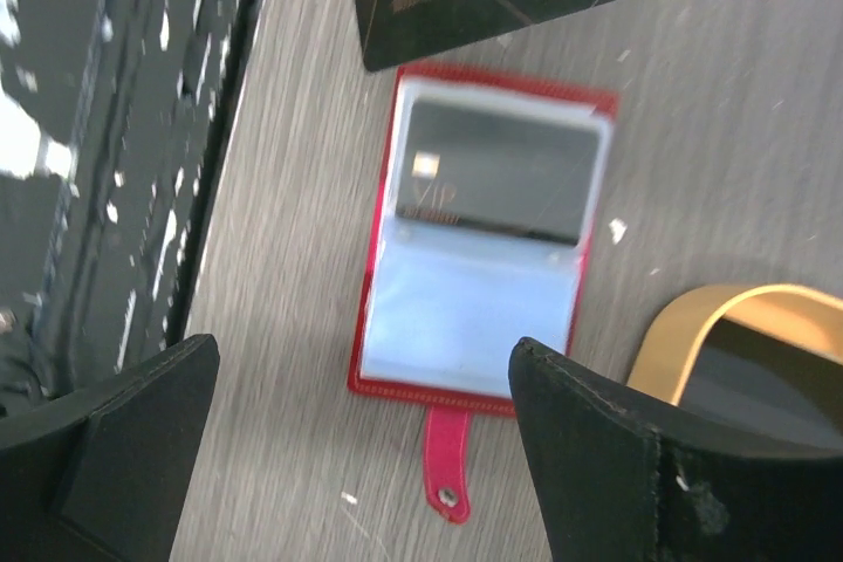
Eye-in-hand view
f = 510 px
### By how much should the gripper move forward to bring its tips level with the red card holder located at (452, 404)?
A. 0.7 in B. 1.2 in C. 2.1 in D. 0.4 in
B. 1.2 in

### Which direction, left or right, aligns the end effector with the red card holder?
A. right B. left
A. right

